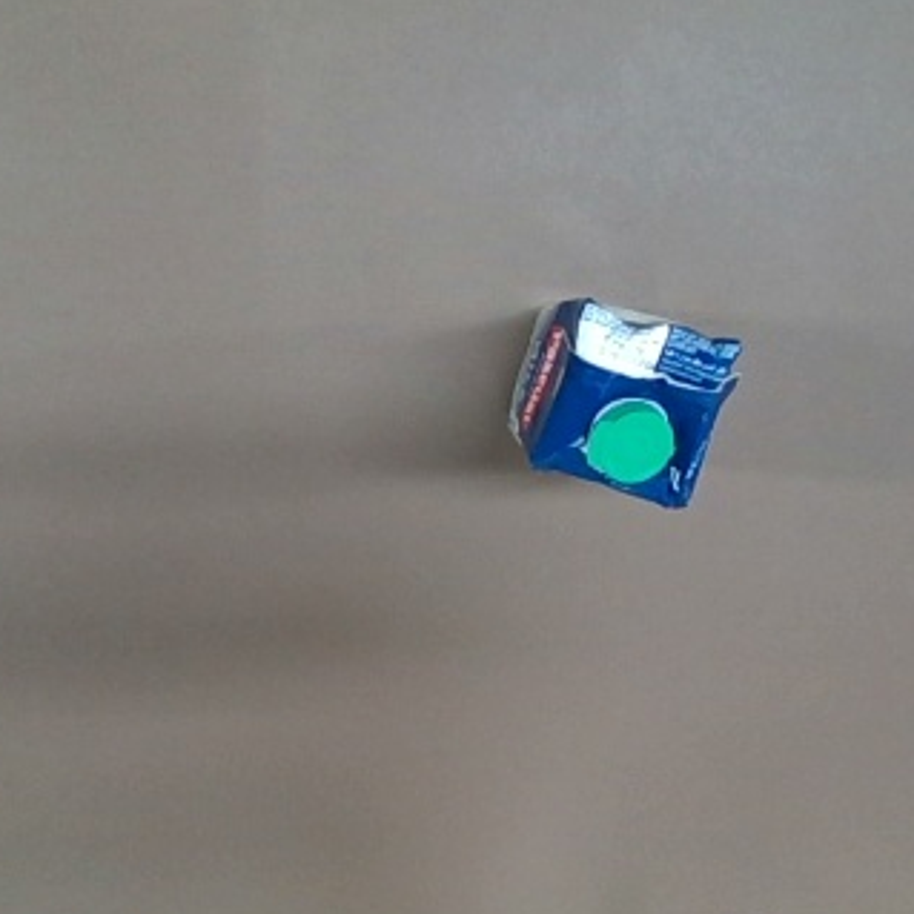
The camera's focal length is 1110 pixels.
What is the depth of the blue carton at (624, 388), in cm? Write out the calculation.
True span ~ 6.5 cm
Edge pixels: (597, 480), (646, 315)
Span in the image = sqrt((646 - 597)**2 + (480 - 315)**2) = 172 px
Depth = focal length * true span / span in the image = 1110 * 6.5 / 172 = 41.9 cm
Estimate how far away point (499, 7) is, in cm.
56.8
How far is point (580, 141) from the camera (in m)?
0.585
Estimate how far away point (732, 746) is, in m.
0.673
